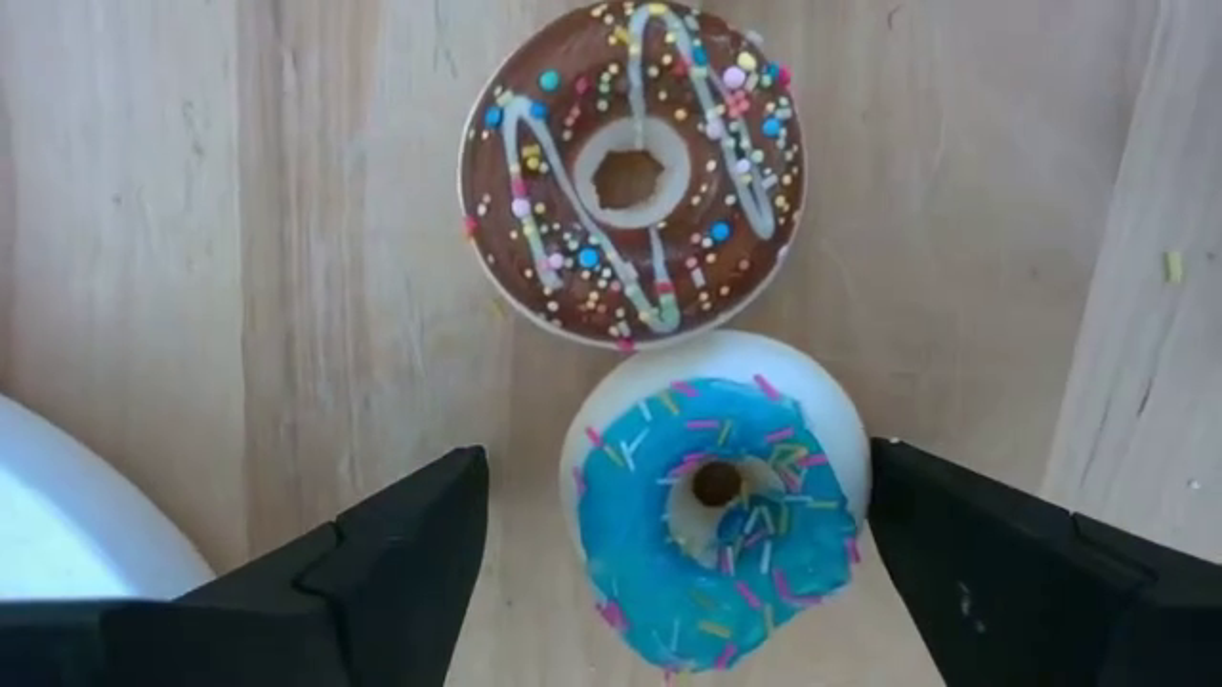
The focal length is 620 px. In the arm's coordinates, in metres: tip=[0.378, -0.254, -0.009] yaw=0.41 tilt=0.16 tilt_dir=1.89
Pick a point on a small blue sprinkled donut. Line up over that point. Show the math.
Small blue sprinkled donut: pixel (716, 500)
Going straight down, the gripper lands at: (673, 456)
Offset right in the image ≈ 0.006 m
Offset up in the image ≈ -0.004 m
Image right, in the arm's axes = (cos(yaw), sin(yaw)) = (cos(0.41), sin(0.41)) = (0.917, 0.399)
Image up, in the arm's axes = (-sin(yaw), cos(yaw)) = (-0.399, 0.917)
Move = offset right · image right + offset up · image up = 0.006 · (0.917, 0.399) + (-0.004) · (-0.399, 0.917) = (0.007, -0.001) m
Goal = tip + move = (0.378, -0.254) + (0.007, -0.001) = (0.385, -0.255) m
Length of the move = √(0.007² + (-0.001)²) = 0.007 m
Lined up before the move (within 0.02 m)? 0.007 < 0.02, so yes
